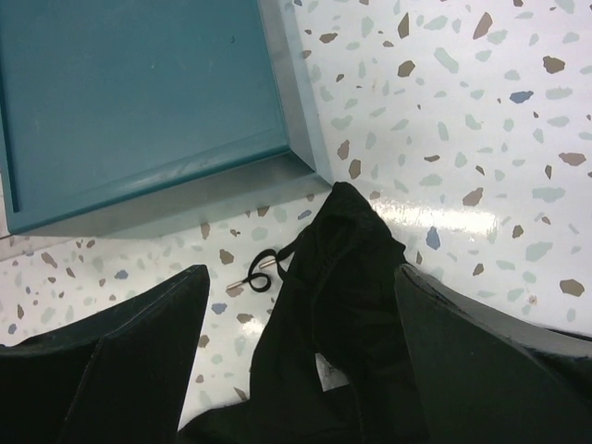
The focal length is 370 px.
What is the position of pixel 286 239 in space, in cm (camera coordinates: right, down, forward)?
(-1.8, 1.2, 38.6)

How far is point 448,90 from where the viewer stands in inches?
13.88

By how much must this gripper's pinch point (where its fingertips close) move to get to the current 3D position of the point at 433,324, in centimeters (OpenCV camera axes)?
(3.9, 1.0, -4.5)

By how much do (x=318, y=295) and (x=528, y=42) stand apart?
0.306 m

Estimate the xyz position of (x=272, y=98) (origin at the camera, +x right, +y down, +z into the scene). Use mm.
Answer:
(-19, -81, 227)

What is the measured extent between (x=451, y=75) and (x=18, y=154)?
1.261ft

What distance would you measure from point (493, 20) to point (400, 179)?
0.574ft

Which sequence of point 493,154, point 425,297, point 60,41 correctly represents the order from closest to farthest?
point 425,297 → point 60,41 → point 493,154

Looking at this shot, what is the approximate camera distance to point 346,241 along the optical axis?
0.299 meters

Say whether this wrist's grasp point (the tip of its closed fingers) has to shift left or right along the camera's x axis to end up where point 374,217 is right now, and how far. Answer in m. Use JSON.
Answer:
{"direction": "right", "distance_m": 0.063}

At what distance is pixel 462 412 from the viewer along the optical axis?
0.085m

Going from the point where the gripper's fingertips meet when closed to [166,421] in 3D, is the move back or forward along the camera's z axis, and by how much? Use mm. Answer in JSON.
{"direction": "back", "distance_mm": 46}

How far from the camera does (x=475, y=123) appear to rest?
0.344 meters

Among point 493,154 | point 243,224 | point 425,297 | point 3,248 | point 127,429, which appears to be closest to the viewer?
point 127,429

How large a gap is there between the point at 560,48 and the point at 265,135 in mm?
299

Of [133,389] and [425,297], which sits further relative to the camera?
[425,297]

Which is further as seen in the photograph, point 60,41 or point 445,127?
point 445,127

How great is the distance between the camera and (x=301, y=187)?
0.335 m

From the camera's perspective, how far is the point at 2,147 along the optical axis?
279 mm

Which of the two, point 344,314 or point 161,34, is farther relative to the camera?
point 344,314

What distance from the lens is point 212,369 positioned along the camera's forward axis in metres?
0.399

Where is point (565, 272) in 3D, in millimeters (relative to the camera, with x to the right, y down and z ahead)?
(232, 40, 318)

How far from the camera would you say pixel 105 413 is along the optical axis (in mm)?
73

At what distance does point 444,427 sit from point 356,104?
333 mm

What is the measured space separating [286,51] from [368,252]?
0.179 m

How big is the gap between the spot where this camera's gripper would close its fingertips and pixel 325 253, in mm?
185

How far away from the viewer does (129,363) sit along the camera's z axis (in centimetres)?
8.3
